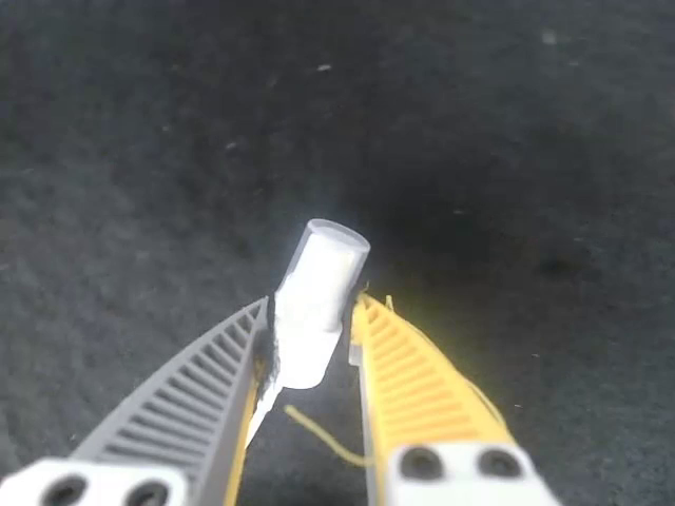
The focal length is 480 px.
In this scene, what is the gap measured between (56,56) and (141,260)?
0.06m

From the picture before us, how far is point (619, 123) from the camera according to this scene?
4.92 inches

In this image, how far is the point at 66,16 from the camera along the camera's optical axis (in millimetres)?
138

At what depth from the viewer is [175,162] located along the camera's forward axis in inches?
5.60

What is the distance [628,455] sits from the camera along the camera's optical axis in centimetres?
14.6

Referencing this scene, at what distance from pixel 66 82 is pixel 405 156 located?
0.10 meters

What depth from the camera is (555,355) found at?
0.14m

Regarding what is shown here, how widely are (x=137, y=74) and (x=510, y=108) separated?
4.10 inches

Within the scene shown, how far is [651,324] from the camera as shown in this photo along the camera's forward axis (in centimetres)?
13.6

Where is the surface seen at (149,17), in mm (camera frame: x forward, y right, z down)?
(135, -49, -65)

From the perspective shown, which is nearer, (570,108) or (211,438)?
(211,438)

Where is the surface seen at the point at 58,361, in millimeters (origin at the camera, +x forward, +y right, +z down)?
(162, -89, 38)

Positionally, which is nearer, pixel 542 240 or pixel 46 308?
pixel 542 240

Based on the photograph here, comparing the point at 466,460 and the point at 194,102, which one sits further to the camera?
the point at 194,102

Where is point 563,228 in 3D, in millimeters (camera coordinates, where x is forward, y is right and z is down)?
(132, 65, -6)

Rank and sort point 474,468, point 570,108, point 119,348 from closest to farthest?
point 474,468
point 570,108
point 119,348

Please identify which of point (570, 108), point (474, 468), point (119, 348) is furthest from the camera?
point (119, 348)

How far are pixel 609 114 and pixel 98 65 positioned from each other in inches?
5.54

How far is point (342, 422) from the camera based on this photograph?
153 mm

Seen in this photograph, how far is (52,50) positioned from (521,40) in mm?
131

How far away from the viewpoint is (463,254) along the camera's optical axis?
0.14 meters

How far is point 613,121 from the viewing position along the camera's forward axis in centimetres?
12.5

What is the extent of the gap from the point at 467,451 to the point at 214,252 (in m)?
0.09
